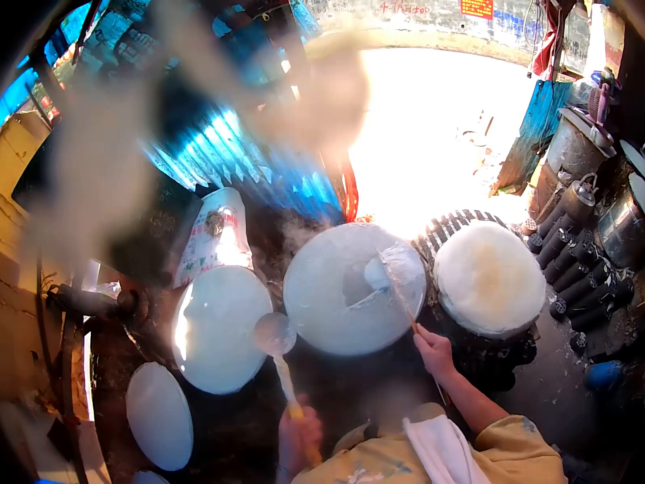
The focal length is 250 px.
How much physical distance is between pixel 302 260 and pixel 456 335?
19.29 inches

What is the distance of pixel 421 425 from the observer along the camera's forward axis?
0.276 meters

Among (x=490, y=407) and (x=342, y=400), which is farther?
(x=342, y=400)

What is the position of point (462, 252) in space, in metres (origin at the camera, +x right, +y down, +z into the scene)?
(0.405, 0.027, 0.637)

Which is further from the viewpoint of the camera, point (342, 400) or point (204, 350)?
point (342, 400)

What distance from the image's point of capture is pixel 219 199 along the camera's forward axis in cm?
104.4

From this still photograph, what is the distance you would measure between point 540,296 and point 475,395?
0.415 m

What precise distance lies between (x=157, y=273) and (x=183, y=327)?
36.0 centimetres

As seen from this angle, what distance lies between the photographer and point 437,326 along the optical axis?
62.6 cm

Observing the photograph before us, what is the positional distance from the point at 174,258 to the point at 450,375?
102.8 cm

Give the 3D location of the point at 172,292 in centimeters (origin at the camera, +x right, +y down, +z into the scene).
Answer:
(-59.7, 18.9, 84.0)

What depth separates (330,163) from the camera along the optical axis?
109.1cm

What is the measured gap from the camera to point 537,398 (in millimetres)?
772

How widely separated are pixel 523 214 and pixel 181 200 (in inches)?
77.71

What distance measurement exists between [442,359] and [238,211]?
962 mm

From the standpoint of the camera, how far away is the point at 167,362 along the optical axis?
744 millimetres

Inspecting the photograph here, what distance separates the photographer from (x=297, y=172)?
1109mm

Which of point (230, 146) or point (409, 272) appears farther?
point (230, 146)

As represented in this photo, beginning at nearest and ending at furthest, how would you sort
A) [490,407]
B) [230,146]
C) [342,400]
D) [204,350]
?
[490,407], [204,350], [342,400], [230,146]

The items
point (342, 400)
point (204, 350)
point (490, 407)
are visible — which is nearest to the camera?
point (490, 407)

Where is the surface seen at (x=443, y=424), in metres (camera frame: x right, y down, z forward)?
(0.179, 0.274, 0.265)

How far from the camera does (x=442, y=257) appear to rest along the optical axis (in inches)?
25.93

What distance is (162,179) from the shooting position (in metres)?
0.894
